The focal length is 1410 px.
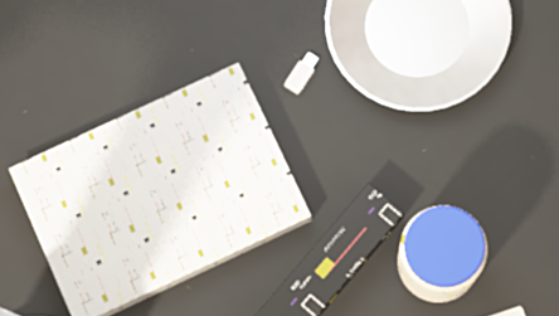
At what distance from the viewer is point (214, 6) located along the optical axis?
1.450m

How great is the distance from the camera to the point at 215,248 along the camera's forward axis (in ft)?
4.503

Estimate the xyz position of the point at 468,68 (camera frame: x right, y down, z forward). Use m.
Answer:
(0.190, -0.090, 1.410)

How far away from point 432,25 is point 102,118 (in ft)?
1.144

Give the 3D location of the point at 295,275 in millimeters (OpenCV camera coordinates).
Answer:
(15, 112, 1353)

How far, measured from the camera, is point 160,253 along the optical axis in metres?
1.375

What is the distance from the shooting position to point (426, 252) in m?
1.259

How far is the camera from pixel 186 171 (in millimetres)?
1389

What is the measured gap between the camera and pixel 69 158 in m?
1.398

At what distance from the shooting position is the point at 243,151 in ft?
4.557

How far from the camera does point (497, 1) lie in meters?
1.412
